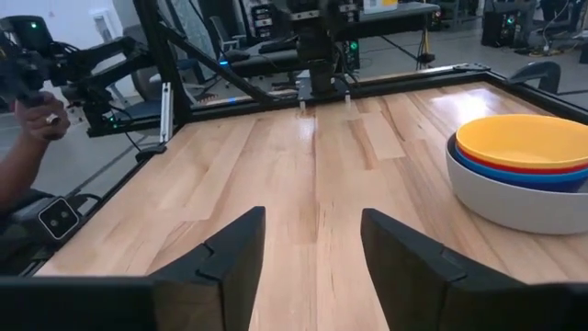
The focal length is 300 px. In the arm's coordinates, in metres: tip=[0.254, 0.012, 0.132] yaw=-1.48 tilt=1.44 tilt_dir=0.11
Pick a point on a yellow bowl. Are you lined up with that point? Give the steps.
Yellow bowl: at (524, 141)
Where the gripper would land if lowered vertically: below the picture
Offset right in the picture: about 0.242 m
Offset up in the picture: about 0.228 m
Picture right, in the arm's axes = (cos(yaw), sin(yaw)) = (cos(-1.48), sin(-1.48)) = (0.091, -0.996)
Picture up, in the arm's axes = (-sin(yaw), cos(yaw)) = (0.996, 0.091)
Move = offset right * picture right + offset up * picture up = 0.242 * (0.091, -0.996) + 0.228 * (0.996, 0.091) = (0.249, -0.220) m
Target = tip + move = (0.254, 0.012) + (0.249, -0.220) = (0.503, -0.208) m
Length of the move = sqrt(0.249^2 + (-0.220)^2) = 0.332 m
Lined up (within 0.02 m)? 0.332 >= 0.02, so no
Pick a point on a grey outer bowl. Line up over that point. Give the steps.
Grey outer bowl: at (514, 197)
Where the gripper would land if lowered vertically: below the picture
Offset right in the picture: about 0.172 m
Offset up in the picture: about 0.132 m
Picture right, in the arm's axes = (cos(yaw), sin(yaw)) = (cos(-1.48), sin(-1.48)) = (0.091, -0.996)
Picture up, in the arm's axes = (-sin(yaw), cos(yaw)) = (0.996, 0.091)
Move = offset right * picture right + offset up * picture up = 0.172 * (0.091, -0.996) + 0.132 * (0.996, 0.091) = (0.147, -0.159) m
Target = tip + move = (0.254, 0.012) + (0.147, -0.159) = (0.401, -0.147) m
Length of the move = sqrt(0.147^2 + (-0.159)^2) = 0.217 m
Already lined up (within 0.02 m)? 0.217 >= 0.02, so no
